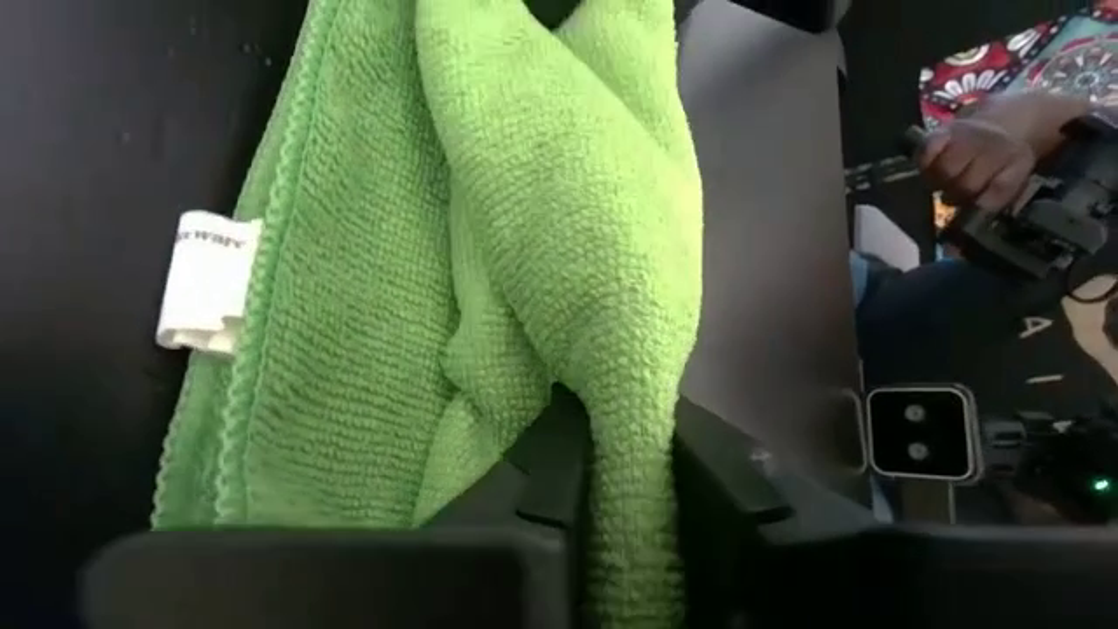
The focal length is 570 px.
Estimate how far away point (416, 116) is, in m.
0.12
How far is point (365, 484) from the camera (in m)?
0.10
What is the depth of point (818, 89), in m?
0.31
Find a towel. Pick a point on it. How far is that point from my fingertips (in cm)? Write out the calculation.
Where the fingertips would meet: at (616, 419), depth ≈ 11.0 cm
Towel: at (622, 463), depth ≈ 8.3 cm
Forward = object depth − fingertip depth = 8.3 − 11.0 = -2.7 cm
Right of the fingertips ≈ -0.2 cm
Down from the fingertips ≈ 0.2 cm
Total distance = √(forward² + right² + down²) = √((-2.7)² + (-0.2)² + 0.2²) = 2.7 cm
